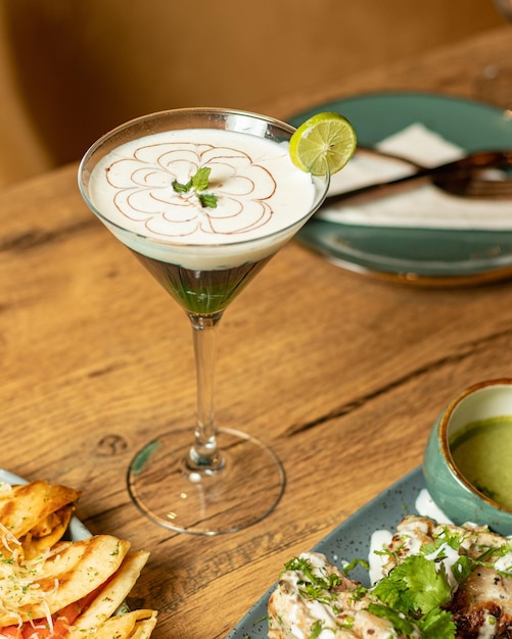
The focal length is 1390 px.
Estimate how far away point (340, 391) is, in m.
0.72
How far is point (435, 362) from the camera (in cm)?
74.5
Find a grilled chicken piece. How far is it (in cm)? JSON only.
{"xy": [323, 605], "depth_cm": 55.7}
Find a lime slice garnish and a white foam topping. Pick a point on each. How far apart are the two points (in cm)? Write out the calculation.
Lime slice garnish: at (323, 144), depth: about 60.8 cm
White foam topping: at (184, 214), depth: about 58.3 cm
Difference across the image: about 6.8 cm
Depth difference = 60.8 - 58.3 = 2.5 cm
Distance = sqrt(difference across the image^2 + depth difference^2) = sqrt(6.8^2 + 2.5^2) = 7.2 cm
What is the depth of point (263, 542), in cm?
64.5
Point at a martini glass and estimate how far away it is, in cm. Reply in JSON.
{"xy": [201, 283], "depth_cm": 59.7}
